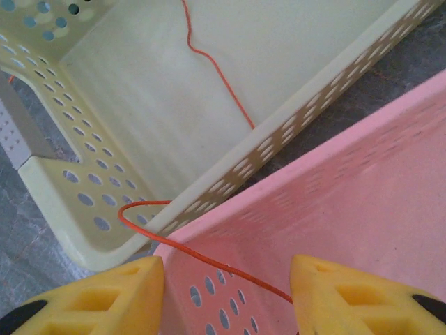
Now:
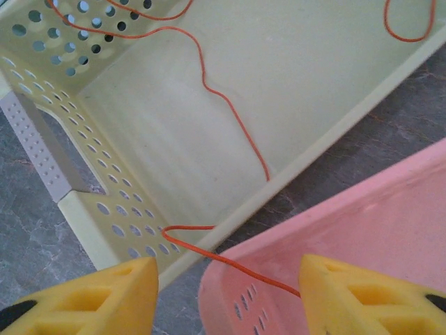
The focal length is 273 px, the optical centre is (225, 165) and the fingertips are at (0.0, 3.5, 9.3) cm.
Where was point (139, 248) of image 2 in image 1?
[110, 218]
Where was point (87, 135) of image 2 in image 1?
[65, 103]
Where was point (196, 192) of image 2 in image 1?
[183, 161]
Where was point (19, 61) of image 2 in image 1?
out of view
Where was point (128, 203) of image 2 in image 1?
[106, 172]
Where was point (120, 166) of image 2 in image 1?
[102, 136]
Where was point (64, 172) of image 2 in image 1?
[24, 136]
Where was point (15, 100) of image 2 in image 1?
out of view
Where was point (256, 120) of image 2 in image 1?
[244, 80]
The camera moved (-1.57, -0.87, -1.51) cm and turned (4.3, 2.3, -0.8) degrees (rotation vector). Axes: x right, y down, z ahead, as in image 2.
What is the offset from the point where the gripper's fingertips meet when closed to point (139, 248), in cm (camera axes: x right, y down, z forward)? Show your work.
Same point in image 1: (110, 218)
Lens distortion: small
With the camera's turn undone = (110, 218) rotated by (-4.3, -2.3, 0.8) degrees = (94, 239)
Parallax in x = 94 − 139 = -45 px
Pixels from centre = 94 − 225 = -131 px
Depth = (focal length × move right − pixels from centre × move ahead) ÷ parallax = (273 × (-1.57) − (-131) × (-1.51)) ÷ (-45) = (-428.61 − 197.81) ÷ (-45) = -626.42 ÷ (-45) = 13.9 cm
Right of the camera = (x − centre x) × depth ÷ focal length = (139 − 225) × 13.9 ÷ 273 = -4.4 cm
Down from the camera = (y − centre y) × depth ÷ focal length = (248 − 165) × 13.9 ÷ 273 = 4.2 cm
Offset = (right, down, depth) − fingertips = (-4.4, 4.2, 13.9) − (0.0, 3.5, 9.3) = (-4.4, 0.7, 4.6) cm
Between the fingers? no
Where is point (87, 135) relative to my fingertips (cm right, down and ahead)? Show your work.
Same point in image 1: (65, 103)
Lens distortion: small
With the camera's turn undone = (65, 103) rotated by (-4.3, -2.3, 0.8) degrees = (53, 121)
Parallax in x = 53 − 87 = -34 px
Pixels from centre = 53 − 225 = -172 px
Depth = (focal length × move right − pixels from centre × move ahead) ÷ parallax = (273 × (-1.57) − (-172) × (-1.51)) ÷ (-34) = (-428.61 − 259.72) ÷ (-34) = -688.33 ÷ (-34) = 20.2 cm
Right of the camera = (x − centre x) × depth ÷ focal length = (87 − 225) × 20.2 ÷ 273 = -10.2 cm
Down from the camera = (y − centre y) × depth ÷ focal length = (135 − 165) × 20.2 ÷ 273 = -2.2 cm
Offset = (right, down, depth) − fingertips = (-10.2, -2.2, 20.2) − (0.0, 3.5, 9.3) = (-10.2, -5.7, 10.9) cm
Between the fingers? no
